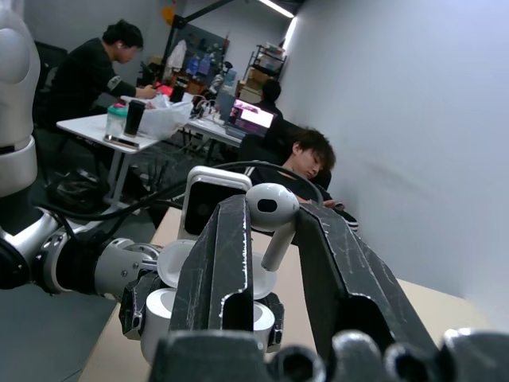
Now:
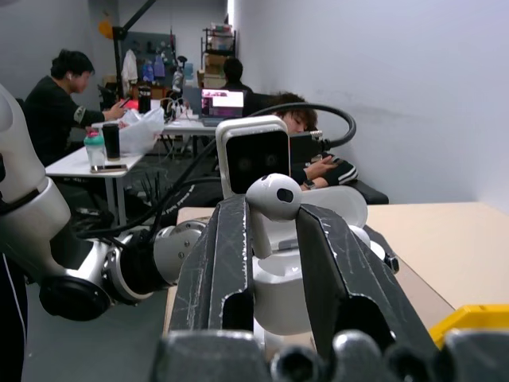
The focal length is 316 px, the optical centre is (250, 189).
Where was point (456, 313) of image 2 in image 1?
out of view
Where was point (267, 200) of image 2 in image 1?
moved
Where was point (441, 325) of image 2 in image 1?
out of view
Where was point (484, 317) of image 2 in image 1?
out of view
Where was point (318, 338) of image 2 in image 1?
on the gripper
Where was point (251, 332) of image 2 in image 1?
on the gripper
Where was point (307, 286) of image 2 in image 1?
on the gripper
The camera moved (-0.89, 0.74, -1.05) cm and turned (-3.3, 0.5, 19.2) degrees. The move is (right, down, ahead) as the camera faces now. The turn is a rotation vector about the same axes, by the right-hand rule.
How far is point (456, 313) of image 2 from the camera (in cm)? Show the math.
In image 1: out of view, so can't triangulate
Depth ≈ 32.4 cm
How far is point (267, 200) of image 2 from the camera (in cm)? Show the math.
In image 1: it moved, so can't triangulate
Depth ≈ 9.5 cm
